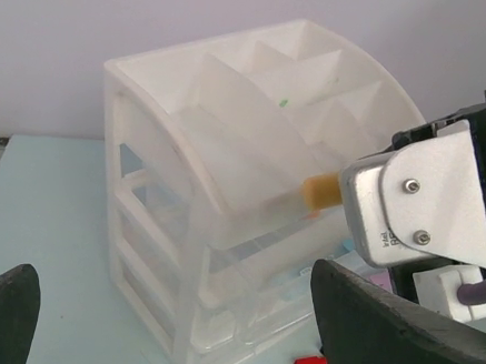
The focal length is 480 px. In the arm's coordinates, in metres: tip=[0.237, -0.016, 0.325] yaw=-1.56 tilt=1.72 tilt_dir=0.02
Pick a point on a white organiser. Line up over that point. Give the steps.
White organiser: at (245, 112)
Spot straight below the gripper: below the image
Gap right in the image ≈ 0.064 m
Gap up in the image ≈ 0.255 m
Image right, in the arm's axes = (cos(yaw), sin(yaw)) = (cos(-1.56), sin(-1.56)) = (0.011, -1.000)
Image up, in the arm's axes = (-sin(yaw), cos(yaw)) = (1.000, 0.011)
Move = gap right × image right + gap up × image up = 0.064 × (0.011, -1.000) + 0.255 × (1.000, 0.011) = (0.256, -0.061) m
Target = tip + move = (0.237, -0.016) + (0.256, -0.061) = (0.493, -0.077) m
Length of the move = √(0.256² + (-0.061)²) = 0.263 m
Lined up already (within 0.02 m)? 0.263 ≥ 0.02, so no
